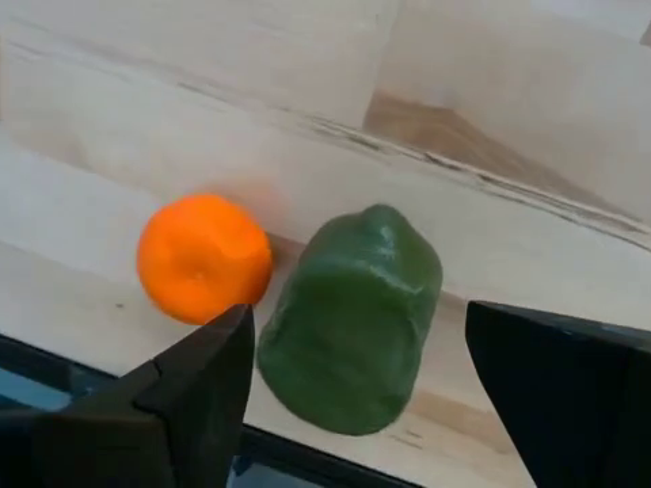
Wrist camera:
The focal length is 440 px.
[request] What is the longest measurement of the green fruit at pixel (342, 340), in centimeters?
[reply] 6.6
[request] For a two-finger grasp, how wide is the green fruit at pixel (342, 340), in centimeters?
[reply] 4.1
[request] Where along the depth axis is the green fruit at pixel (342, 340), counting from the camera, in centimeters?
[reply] 11.7
